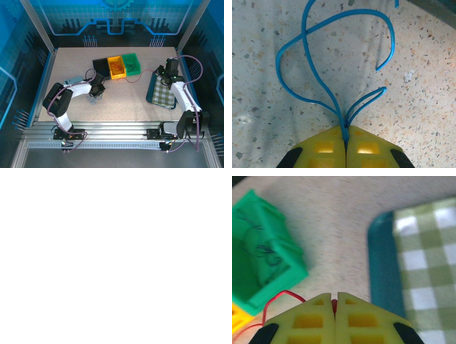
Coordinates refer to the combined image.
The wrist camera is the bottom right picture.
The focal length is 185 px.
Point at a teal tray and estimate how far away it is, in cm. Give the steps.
Position in the image: (379, 256)
Edges: (369, 268), (398, 264)
Span in the image = √((398 - 369)² + (268 - 264)²) = 29 px
Real span ≈ 4.0 cm
Depth = focal length · real span / span in the image = 185 · 4.0 / 29 = 25.5 cm
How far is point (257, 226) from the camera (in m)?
0.386
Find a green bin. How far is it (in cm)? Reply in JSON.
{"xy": [251, 256], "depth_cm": 37.6}
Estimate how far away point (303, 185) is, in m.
0.385
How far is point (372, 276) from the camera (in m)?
0.260
